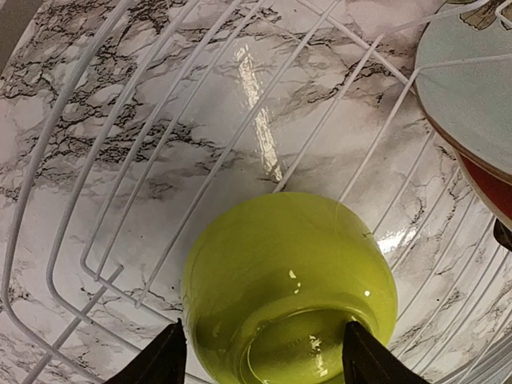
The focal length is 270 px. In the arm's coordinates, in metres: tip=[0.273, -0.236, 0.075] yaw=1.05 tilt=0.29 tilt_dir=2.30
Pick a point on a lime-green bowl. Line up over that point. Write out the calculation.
Lime-green bowl: pixel (286, 267)
Where the gripper would land: (263, 338)
Offset right in the picture ~ 0.009 m
Offset up in the picture ~ 0.029 m
Picture right, in the arm's axes = (cos(yaw), sin(yaw)) = (cos(1.05), sin(1.05)) = (0.498, 0.867)
Picture up, in the arm's axes = (-sin(yaw), cos(yaw)) = (-0.867, 0.498)
Move = offset right * picture right + offset up * picture up = 0.009 * (0.498, 0.867) + 0.029 * (-0.867, 0.498) = (-0.021, 0.022) m
Goal = tip + move = (0.273, -0.236) + (-0.021, 0.022) = (0.252, -0.214) m
Length of the move = sqrt((-0.021)**2 + 0.022**2) = 0.030 m
Lined up to begin with (within 0.02 m)? 0.030 >= 0.02, so no
